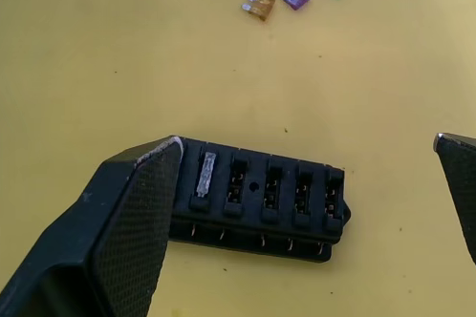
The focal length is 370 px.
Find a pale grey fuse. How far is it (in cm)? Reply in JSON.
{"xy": [203, 173], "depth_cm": 16.9}
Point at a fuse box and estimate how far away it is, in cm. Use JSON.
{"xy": [257, 196], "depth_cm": 17.6}
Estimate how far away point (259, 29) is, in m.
0.247
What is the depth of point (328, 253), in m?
0.188
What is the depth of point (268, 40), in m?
0.245
